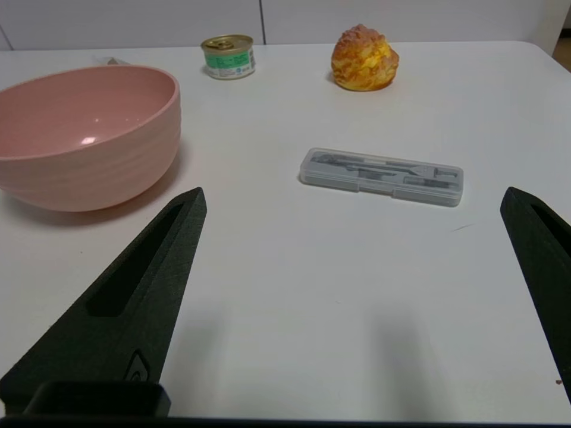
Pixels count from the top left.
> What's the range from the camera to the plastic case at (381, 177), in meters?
0.299 m
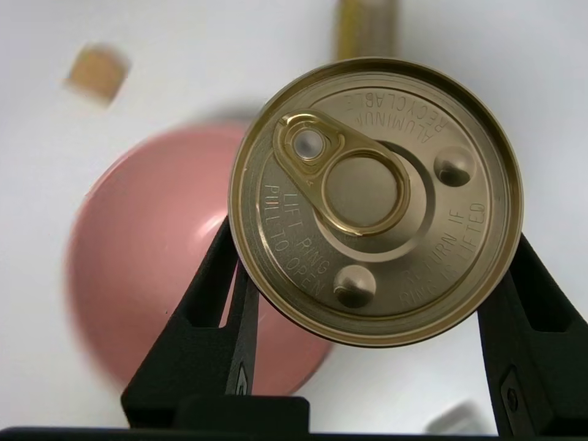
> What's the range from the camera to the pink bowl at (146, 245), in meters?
0.248 m
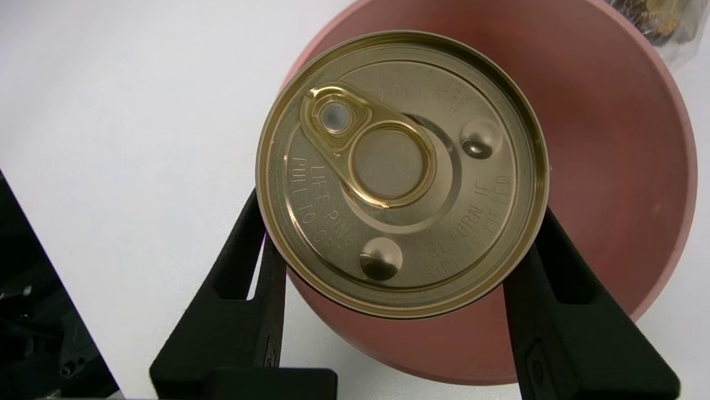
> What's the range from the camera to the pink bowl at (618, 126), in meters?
0.154 m
